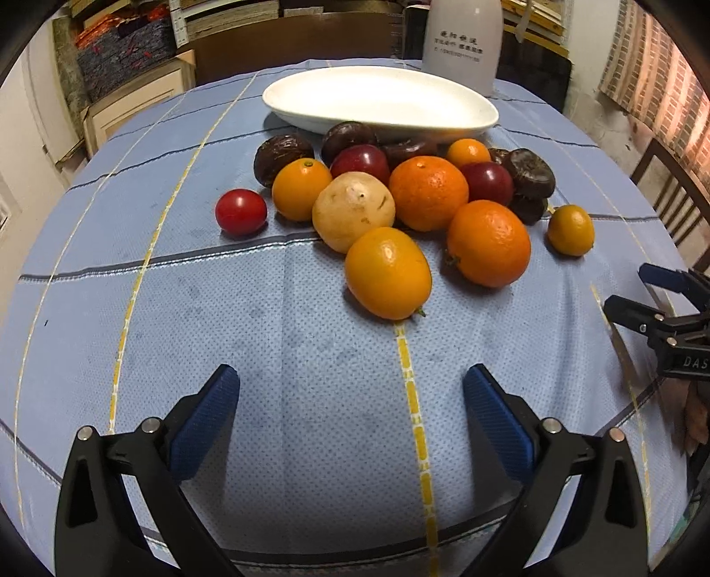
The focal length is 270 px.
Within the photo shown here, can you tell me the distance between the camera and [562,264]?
148 millimetres

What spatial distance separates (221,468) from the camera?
89 millimetres

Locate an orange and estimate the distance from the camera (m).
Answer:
[488,243], 0.112 m

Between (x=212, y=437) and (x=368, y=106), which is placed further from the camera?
(x=368, y=106)

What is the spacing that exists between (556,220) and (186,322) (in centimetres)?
23.7

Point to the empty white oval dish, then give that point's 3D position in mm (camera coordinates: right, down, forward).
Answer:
[380,100], at (36, -242, 281)

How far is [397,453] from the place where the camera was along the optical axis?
0.095m

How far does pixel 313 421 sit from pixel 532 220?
0.629 feet

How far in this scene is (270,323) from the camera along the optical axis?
12.7cm

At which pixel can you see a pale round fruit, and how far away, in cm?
(353, 211), 12.3 cm

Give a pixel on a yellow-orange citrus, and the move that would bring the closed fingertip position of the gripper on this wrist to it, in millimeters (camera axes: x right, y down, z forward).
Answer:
(388,273), offset (15, -42, -23)

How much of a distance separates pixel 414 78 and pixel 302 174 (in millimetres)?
317

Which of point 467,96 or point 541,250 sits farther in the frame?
point 467,96

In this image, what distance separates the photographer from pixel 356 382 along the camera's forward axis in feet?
0.369

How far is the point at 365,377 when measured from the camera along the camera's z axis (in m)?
0.114

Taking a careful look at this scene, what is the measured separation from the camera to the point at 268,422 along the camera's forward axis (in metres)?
0.102

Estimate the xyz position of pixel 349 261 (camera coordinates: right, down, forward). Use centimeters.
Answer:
(-0.1, -1.3, 11.5)

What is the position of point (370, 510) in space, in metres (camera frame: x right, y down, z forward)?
(0.008, 0.086, 0.082)

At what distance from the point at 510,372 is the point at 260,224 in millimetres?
157

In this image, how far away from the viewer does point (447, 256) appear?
0.150 m

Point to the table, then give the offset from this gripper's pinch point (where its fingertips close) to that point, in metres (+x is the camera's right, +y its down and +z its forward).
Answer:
(310, 355), offset (-0.018, -0.007, -0.012)

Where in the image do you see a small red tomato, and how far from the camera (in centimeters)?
(240, 212), 14.0 centimeters

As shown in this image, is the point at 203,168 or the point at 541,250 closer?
the point at 541,250
